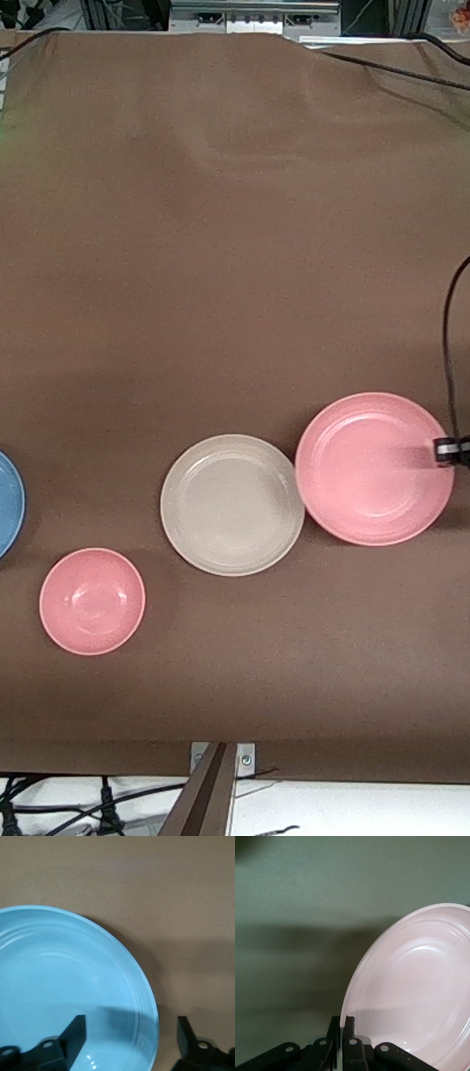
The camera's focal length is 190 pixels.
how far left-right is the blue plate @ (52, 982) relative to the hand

Estimate: 74 millimetres left.

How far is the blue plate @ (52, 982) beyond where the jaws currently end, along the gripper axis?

About 11 millimetres along the axis.

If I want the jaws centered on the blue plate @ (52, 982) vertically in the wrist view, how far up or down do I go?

33 millimetres up in the tool frame.

